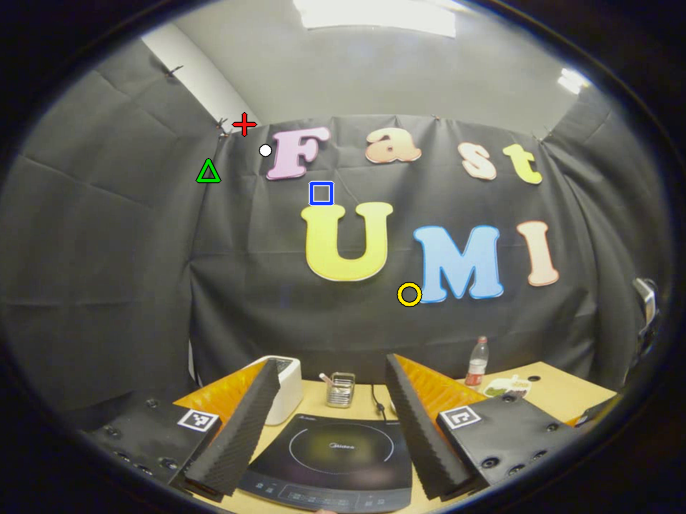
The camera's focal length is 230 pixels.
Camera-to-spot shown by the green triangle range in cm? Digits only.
102.7
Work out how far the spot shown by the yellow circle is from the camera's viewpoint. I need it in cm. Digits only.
82.4
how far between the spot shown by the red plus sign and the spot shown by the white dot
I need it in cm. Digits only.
157.6
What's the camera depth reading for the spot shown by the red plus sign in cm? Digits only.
198.1
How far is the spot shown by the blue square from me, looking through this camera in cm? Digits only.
94.1
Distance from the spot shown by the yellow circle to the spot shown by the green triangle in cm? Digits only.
123.4
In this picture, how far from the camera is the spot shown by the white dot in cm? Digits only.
103.4
